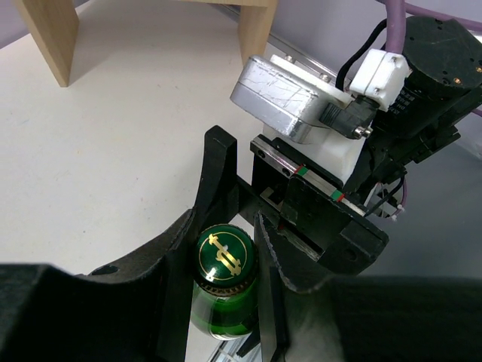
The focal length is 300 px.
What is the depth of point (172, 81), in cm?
63.9
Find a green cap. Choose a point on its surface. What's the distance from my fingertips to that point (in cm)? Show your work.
Where the fingertips would meet: at (228, 218), depth ≈ 14.9 cm
Green cap: at (227, 256), depth ≈ 8.9 cm
Ahead = object depth - fingertip depth = 8.9 - 14.9 = -6.0 cm
Right of the fingertips ≈ 0.2 cm
Down from the fingertips ≈ 0.4 cm
Distance = sqrt(ahead^2 + right^2 + down^2) = sqrt((-6.0)^2 + 0.2^2 + 0.4^2) = 6.0 cm
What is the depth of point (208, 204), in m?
0.204
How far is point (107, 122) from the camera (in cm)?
57.3
